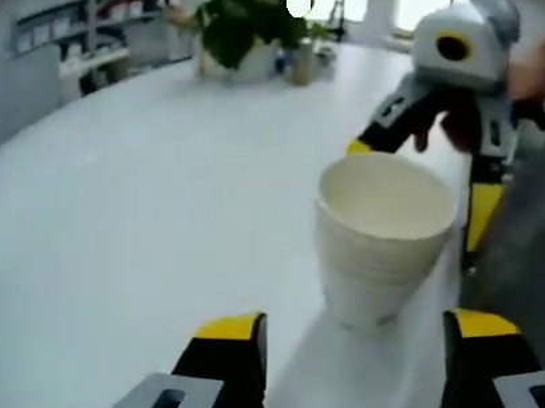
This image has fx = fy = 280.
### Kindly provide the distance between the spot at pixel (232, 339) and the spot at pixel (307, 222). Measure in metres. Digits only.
0.202

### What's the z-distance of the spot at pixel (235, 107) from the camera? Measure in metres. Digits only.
0.569

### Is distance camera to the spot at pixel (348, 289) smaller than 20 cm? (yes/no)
yes

